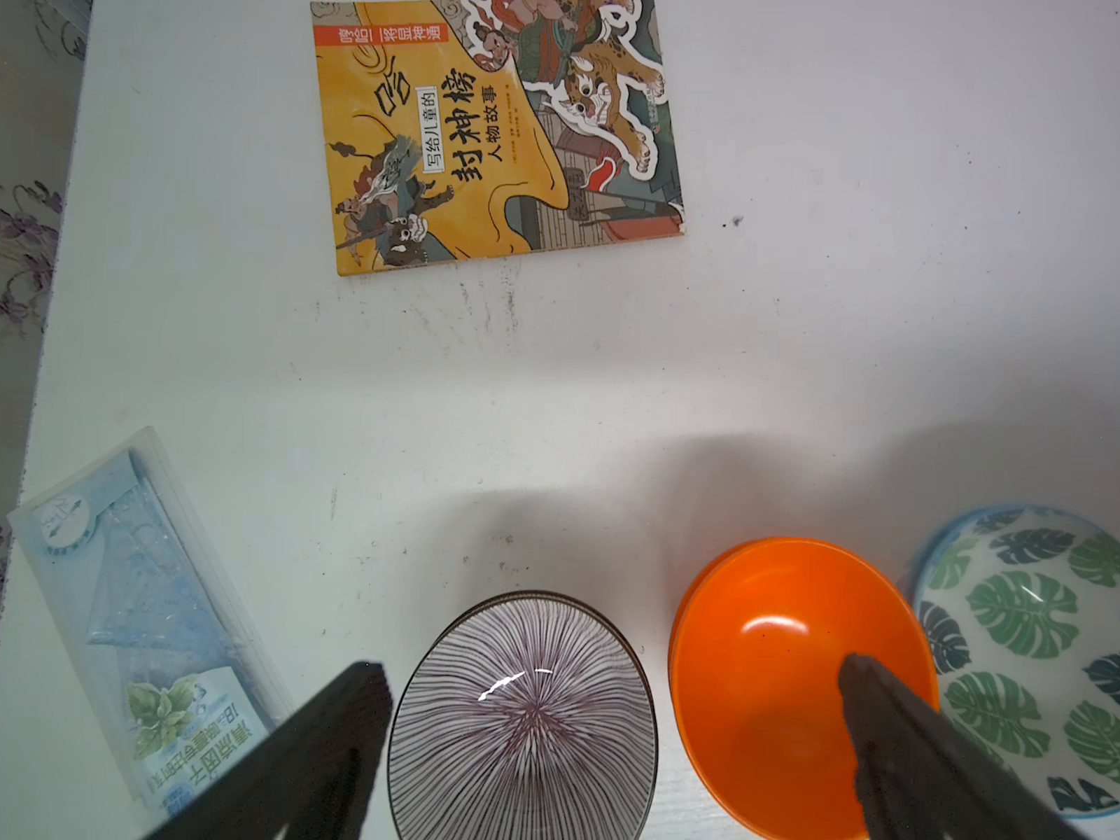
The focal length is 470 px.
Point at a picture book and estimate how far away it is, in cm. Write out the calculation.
Location: (499, 138)
Edges: (324, 139), (668, 103)
Apparent size = √((668 - 324)² + (139 - 103)²) = 346 px
Physical size ≈ 23.0 cm
Depth = focal length · physical size / apparent size = 470 · 23.0 / 346 = 31.2 cm
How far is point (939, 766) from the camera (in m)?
0.067
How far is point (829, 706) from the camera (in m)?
0.237
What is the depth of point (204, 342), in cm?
30.0
